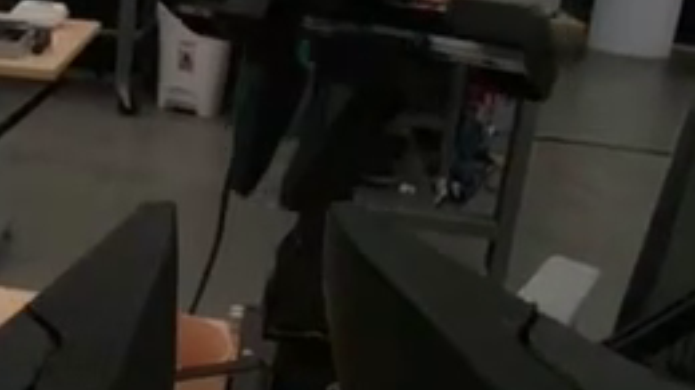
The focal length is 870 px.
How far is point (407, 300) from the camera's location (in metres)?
0.08

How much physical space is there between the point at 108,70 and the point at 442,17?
4.79 meters

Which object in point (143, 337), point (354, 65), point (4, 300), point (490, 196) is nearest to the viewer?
point (143, 337)

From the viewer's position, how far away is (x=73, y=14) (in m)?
4.70

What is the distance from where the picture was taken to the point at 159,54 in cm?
473.4

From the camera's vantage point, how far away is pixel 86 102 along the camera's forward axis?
4.63 metres

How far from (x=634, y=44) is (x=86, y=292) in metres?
6.41

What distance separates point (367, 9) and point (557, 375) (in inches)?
12.65

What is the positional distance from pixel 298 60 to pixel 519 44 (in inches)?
3.80

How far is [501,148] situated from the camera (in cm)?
374.3

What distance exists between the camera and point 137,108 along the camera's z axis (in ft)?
15.29

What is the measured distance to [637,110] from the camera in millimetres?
5469

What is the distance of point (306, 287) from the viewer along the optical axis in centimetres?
71.4

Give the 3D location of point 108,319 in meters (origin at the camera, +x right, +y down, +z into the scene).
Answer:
(-0.020, 0.011, 0.072)

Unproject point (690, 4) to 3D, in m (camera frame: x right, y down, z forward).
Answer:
(2.262, -1.299, 6.176)

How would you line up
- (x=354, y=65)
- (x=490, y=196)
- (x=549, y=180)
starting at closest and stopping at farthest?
(x=354, y=65), (x=490, y=196), (x=549, y=180)

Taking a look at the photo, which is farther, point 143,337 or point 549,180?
point 549,180

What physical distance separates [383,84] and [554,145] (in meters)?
4.64

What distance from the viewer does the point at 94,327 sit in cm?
7.1

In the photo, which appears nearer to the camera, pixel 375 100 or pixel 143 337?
pixel 143 337

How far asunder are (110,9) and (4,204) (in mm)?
1859

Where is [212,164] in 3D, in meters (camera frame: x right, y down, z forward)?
(-0.636, -0.144, 4.034)

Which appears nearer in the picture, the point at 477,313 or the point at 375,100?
the point at 477,313
